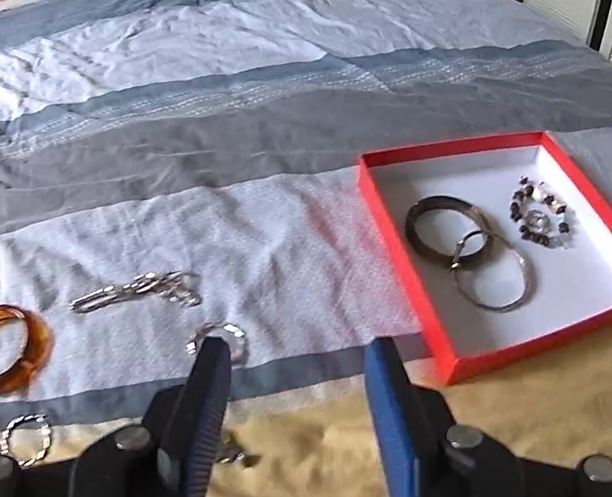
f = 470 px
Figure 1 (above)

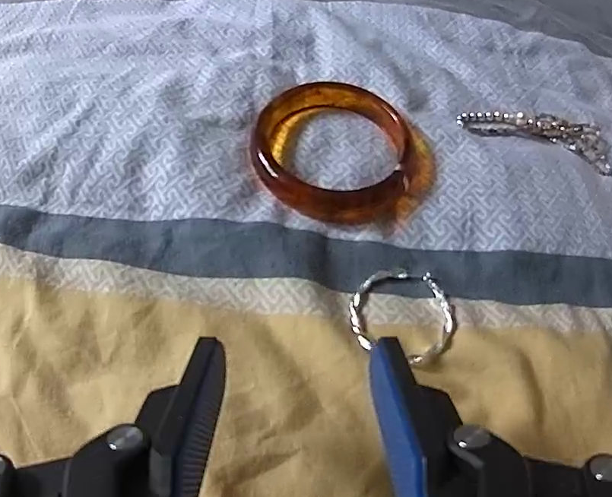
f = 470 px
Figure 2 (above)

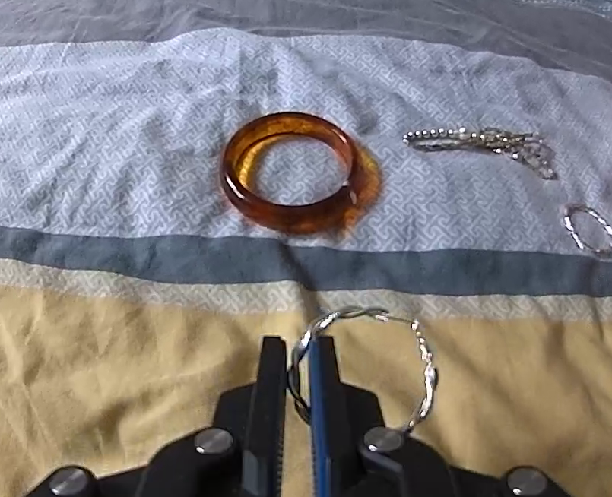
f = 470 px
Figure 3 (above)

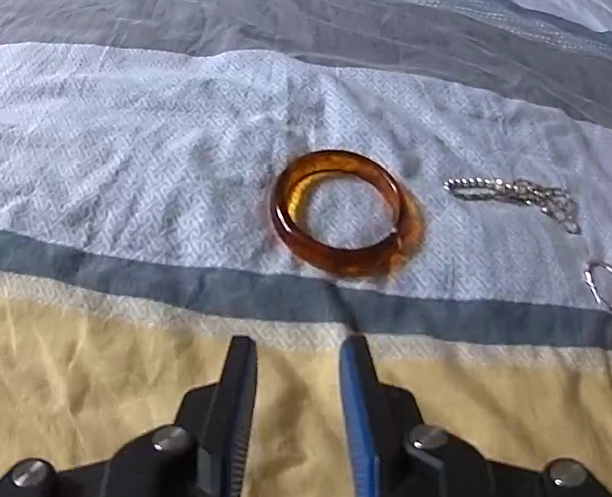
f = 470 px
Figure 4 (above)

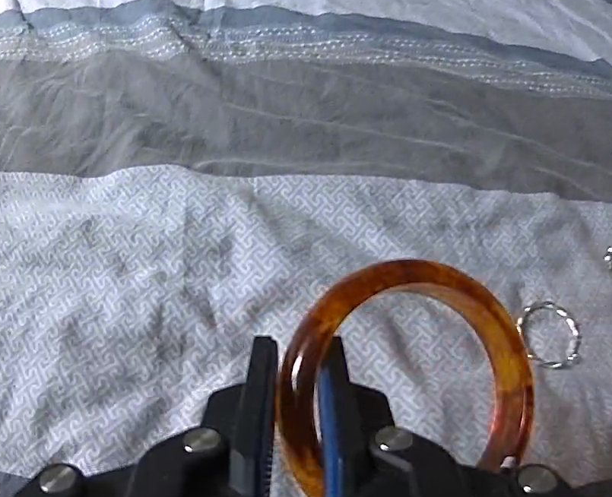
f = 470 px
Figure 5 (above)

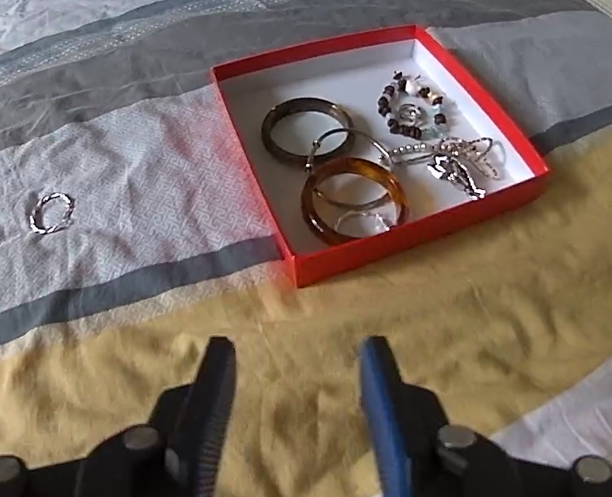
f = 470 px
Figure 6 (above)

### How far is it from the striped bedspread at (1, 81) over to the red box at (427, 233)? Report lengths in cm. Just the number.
51.3

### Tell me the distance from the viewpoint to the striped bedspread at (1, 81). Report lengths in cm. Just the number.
45.5

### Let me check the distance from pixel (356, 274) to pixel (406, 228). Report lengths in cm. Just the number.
4.4

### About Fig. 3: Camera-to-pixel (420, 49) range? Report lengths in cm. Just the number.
31.1

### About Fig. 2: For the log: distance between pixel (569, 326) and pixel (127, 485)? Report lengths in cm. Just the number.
17.4

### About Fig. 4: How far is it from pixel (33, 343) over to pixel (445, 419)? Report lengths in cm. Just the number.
18.9

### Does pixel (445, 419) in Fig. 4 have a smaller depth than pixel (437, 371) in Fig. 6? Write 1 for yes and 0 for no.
1

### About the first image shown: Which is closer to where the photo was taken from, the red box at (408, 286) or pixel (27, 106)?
red box at (408, 286)

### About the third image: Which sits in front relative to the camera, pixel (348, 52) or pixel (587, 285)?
pixel (587, 285)

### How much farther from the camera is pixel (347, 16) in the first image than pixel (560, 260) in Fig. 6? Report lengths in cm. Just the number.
45.1

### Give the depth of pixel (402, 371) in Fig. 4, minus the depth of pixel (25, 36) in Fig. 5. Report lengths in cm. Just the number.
-16.5

